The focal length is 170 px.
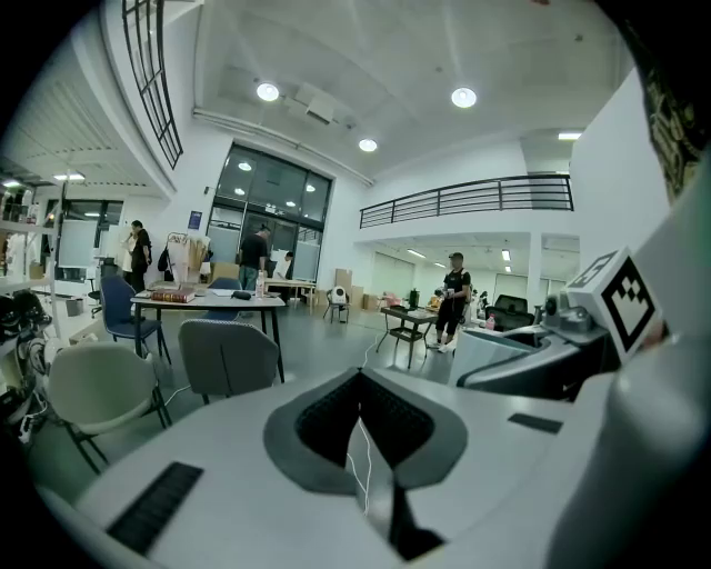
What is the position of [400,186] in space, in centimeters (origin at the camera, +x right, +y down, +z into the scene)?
(141.2, -319.8, 479.4)

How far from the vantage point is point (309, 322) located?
3251mm

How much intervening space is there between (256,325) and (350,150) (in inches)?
218.36

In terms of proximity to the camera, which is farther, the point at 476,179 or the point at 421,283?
the point at 421,283

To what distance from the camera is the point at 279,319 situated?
10.154ft

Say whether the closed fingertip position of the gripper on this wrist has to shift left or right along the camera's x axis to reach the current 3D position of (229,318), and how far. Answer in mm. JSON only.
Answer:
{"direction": "left", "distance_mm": 1342}

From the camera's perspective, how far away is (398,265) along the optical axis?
7599 millimetres

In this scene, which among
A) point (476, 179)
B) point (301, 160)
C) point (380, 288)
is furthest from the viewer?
point (380, 288)

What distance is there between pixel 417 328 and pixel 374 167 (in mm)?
5741

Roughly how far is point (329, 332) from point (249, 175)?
4.900 meters

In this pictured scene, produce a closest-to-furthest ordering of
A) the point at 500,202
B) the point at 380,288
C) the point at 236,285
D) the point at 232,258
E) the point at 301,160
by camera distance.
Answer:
the point at 236,285
the point at 500,202
the point at 232,258
the point at 301,160
the point at 380,288

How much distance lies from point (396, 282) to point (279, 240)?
5.266m

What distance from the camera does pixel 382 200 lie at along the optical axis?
5.341 metres

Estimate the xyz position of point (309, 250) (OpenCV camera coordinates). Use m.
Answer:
(-1.565, -1.201, 5.448)

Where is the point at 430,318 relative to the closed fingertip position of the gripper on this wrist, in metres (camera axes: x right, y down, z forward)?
(0.929, 0.351, 1.886)

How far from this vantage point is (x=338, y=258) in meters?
5.784

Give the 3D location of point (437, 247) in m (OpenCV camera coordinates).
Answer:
(2.546, -1.232, 4.910)

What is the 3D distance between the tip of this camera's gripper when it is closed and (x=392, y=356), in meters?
2.374

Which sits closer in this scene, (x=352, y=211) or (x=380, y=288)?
(x=352, y=211)

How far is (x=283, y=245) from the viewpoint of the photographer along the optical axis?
4.827 m

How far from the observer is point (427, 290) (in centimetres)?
718.1

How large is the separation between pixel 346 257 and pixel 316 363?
4.624 meters

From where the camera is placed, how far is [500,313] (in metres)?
1.377

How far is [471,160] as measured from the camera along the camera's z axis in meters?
3.089

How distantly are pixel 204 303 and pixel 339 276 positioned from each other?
4.803 metres

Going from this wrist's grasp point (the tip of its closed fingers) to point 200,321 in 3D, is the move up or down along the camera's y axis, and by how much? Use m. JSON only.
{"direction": "down", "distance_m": 0.070}

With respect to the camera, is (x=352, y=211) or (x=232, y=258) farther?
(x=352, y=211)
